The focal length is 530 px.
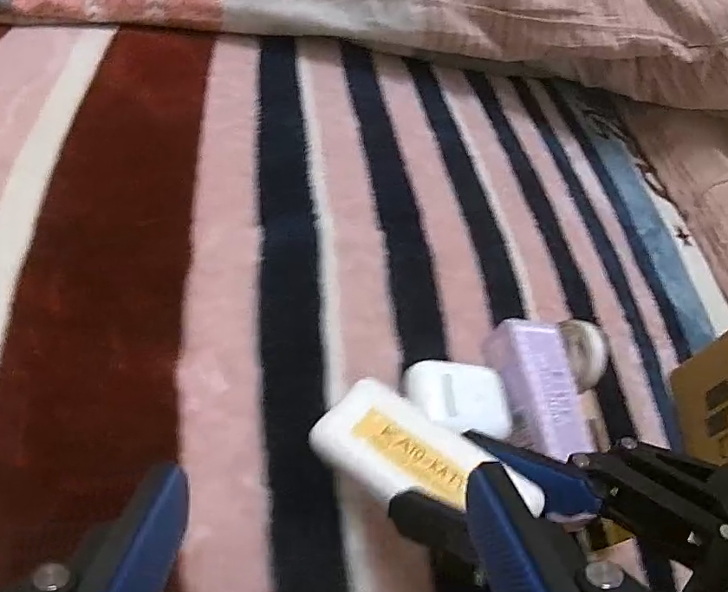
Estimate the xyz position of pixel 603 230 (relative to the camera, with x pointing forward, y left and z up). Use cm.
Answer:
(42.9, -20.9, 5.9)

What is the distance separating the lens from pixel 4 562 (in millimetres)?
126

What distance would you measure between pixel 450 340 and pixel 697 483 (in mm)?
145

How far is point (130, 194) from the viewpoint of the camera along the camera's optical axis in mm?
235

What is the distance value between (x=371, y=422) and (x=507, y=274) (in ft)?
0.564

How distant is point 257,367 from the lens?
0.214m

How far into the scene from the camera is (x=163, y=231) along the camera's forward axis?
0.231 meters

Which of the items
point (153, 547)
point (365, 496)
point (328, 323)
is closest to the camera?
point (153, 547)

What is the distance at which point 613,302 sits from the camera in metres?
0.370

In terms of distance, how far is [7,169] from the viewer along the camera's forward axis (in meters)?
0.210

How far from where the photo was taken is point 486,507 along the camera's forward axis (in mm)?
101

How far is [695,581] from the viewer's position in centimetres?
13.3

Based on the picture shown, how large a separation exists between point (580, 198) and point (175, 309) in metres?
0.368

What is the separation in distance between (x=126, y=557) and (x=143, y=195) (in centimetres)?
19.7

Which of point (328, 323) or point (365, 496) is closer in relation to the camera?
point (365, 496)

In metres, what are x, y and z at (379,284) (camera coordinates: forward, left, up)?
(0.273, -0.008, 0.006)

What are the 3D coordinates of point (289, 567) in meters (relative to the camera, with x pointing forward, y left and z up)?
(0.172, 0.026, -0.097)

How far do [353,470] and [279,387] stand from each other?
50mm

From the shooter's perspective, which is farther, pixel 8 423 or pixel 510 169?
pixel 510 169

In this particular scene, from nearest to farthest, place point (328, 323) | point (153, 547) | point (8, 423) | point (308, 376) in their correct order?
point (153, 547)
point (8, 423)
point (308, 376)
point (328, 323)

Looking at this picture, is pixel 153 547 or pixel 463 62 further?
pixel 463 62

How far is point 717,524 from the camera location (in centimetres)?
13.6

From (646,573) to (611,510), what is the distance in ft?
0.419
